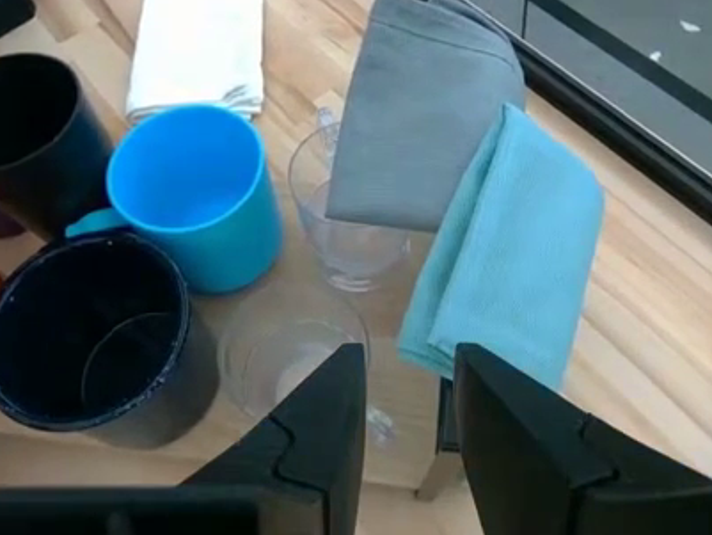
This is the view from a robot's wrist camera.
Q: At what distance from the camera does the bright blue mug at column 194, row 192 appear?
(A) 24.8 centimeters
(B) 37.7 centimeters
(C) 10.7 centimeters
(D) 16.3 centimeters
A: B
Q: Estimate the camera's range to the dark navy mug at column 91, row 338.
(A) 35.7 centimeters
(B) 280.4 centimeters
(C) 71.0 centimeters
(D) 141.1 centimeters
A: A
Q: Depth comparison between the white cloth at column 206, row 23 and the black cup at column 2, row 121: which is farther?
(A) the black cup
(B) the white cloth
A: B
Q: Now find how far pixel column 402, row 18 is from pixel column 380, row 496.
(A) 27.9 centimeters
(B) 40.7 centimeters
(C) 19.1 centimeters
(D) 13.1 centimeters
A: A
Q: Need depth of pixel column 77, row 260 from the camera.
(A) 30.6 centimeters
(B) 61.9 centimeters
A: A
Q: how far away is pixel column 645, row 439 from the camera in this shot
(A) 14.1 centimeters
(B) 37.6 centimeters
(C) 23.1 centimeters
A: B
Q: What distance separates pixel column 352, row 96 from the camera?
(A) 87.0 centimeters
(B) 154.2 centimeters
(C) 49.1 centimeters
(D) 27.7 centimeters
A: D
